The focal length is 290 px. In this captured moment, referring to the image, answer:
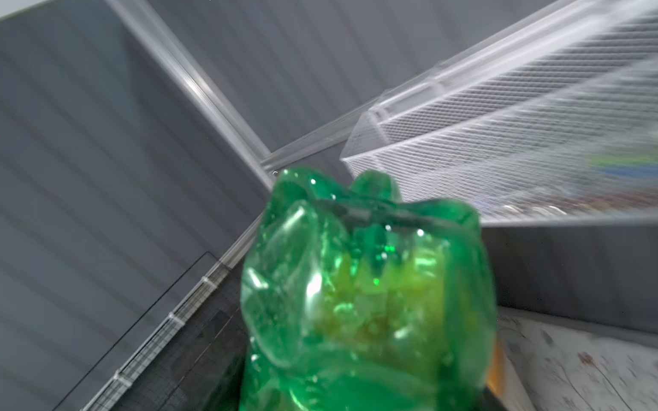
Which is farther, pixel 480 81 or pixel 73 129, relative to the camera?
pixel 73 129

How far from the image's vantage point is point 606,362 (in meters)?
0.397

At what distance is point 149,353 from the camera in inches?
23.17

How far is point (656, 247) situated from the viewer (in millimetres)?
317

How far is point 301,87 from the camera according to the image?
0.491m

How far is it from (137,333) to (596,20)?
78.4 cm

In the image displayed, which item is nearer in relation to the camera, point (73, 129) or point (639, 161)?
point (639, 161)

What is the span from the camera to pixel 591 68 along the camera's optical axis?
200 millimetres

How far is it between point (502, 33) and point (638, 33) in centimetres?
9.6

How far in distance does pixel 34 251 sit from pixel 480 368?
71.3 cm

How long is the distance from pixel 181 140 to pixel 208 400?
27.14 inches

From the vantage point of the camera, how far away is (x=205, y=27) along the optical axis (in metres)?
0.547

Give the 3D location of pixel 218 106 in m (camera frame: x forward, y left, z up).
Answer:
(0.682, 0.252, 0.213)

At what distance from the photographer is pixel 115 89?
0.611 m

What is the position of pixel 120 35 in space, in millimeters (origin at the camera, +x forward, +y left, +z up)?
(624, 429, 328)

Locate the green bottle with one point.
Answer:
(366, 311)

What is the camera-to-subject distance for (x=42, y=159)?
1.781ft

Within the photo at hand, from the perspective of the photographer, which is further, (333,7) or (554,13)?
(333,7)
